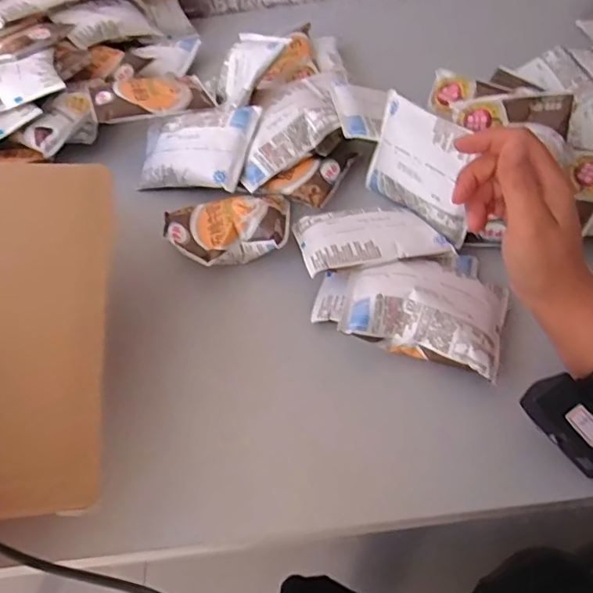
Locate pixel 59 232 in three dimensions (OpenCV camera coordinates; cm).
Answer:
(-17.9, -4.8, 39.5)

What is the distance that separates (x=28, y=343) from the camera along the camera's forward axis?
0.34 meters

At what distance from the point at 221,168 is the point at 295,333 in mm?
184

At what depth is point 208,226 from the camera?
49.6 centimetres

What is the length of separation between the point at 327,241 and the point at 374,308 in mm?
84

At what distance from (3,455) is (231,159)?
33.7 cm

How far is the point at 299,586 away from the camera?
26.50 inches

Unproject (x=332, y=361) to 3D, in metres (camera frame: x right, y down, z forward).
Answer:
(0.032, 0.059, 0.472)

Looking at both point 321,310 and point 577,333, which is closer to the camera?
point 577,333

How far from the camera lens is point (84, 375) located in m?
0.34

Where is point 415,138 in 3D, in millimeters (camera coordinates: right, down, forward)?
(108, -143, 473)

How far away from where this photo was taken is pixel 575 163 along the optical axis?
463 millimetres

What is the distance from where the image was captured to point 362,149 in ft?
1.85

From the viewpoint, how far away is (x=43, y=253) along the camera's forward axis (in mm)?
380

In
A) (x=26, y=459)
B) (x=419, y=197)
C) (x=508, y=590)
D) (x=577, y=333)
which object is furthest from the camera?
(x=508, y=590)

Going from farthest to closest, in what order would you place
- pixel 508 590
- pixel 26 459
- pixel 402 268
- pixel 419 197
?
pixel 508 590
pixel 419 197
pixel 402 268
pixel 26 459

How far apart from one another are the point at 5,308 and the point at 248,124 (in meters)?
0.30

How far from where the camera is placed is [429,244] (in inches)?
17.40

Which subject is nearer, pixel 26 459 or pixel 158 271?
pixel 26 459

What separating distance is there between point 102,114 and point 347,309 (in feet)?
1.15

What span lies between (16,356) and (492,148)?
34.3 cm

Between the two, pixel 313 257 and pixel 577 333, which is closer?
pixel 577 333

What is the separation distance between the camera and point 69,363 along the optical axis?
0.34 metres
